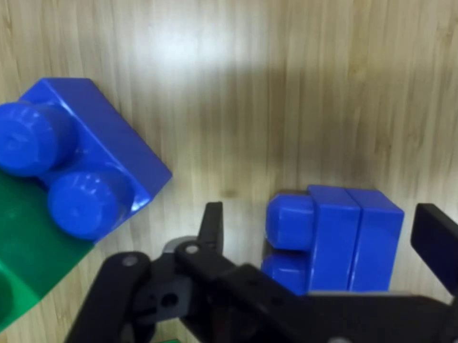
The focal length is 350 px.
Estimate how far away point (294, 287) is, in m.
0.17
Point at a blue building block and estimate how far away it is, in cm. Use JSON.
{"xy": [58, 137], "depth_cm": 12.4}
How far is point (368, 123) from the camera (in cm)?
17.5
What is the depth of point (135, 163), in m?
0.15
